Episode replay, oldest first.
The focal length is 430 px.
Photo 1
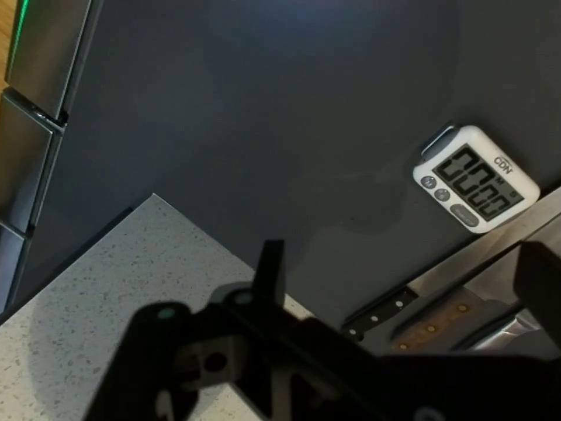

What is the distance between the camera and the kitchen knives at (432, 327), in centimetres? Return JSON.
{"value_cm": 42.2}
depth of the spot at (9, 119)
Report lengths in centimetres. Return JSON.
{"value_cm": 54.0}
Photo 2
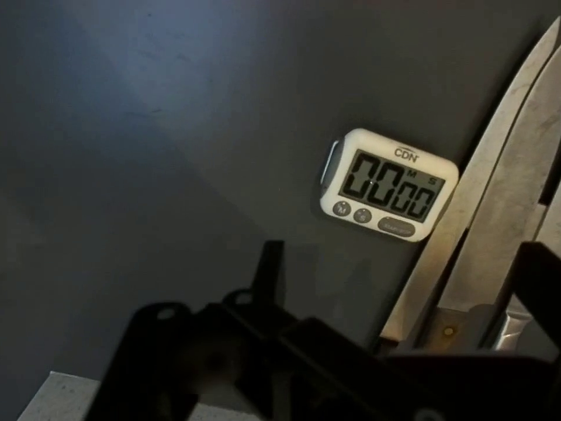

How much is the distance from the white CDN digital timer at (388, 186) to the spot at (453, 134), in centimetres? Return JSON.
{"value_cm": 5.9}
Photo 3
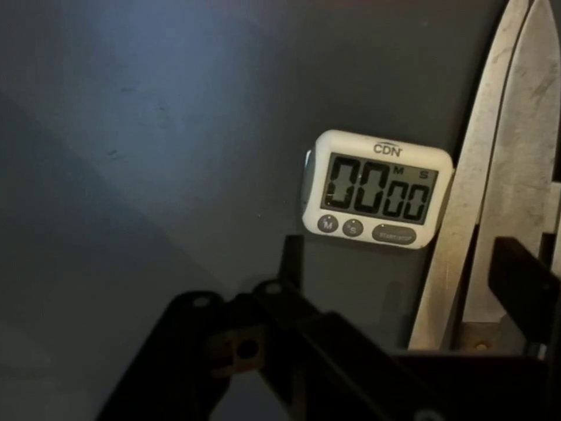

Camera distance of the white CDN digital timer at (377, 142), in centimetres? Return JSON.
{"value_cm": 23.3}
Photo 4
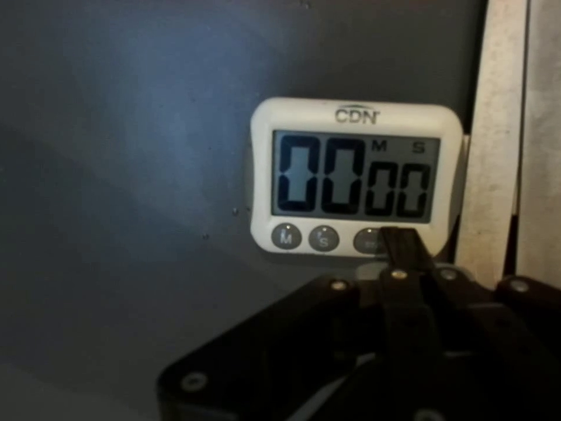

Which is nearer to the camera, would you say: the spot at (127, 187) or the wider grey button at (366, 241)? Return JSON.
{"value": "wider grey button at (366, 241)"}
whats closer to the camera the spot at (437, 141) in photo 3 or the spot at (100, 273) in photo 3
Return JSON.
{"value": "spot at (437, 141) in photo 3"}
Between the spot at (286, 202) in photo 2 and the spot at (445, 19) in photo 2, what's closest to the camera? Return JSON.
{"value": "spot at (445, 19) in photo 2"}
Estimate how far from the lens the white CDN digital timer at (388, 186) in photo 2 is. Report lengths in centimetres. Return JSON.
{"value_cm": 27.5}
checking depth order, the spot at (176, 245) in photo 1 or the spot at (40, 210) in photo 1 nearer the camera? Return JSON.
{"value": "spot at (176, 245) in photo 1"}
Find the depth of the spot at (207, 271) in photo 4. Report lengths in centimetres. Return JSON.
{"value_cm": 20.8}
